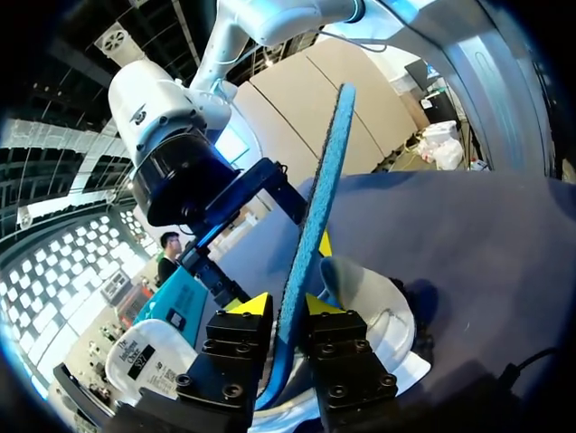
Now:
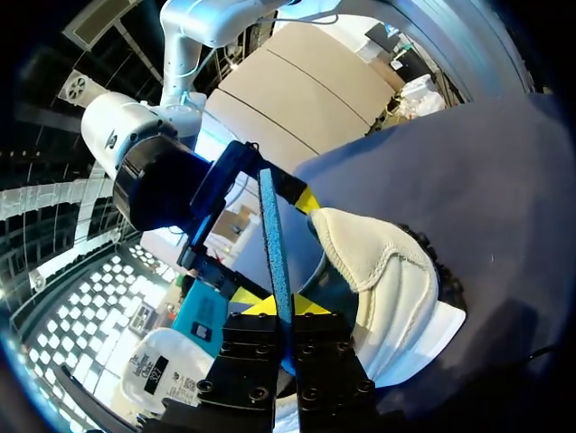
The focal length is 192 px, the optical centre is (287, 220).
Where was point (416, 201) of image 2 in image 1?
[415, 254]
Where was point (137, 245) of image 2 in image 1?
[129, 212]
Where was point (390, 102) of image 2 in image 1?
[410, 138]
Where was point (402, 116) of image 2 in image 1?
[418, 155]
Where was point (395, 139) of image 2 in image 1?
[410, 185]
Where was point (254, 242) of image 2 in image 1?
[246, 243]
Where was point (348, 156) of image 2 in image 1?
[360, 187]
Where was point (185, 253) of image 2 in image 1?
[189, 252]
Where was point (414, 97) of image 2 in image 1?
[435, 140]
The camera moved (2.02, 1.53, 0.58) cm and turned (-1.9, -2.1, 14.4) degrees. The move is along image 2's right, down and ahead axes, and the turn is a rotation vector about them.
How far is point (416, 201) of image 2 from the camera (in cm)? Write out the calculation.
Match in image 1: (415, 254)
Lens distortion: too large to triangulate
Depth ≈ 18.4 cm
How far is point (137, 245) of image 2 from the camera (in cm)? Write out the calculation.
Match in image 1: (129, 212)
Lens distortion: too large to triangulate
Depth ≈ 462.2 cm
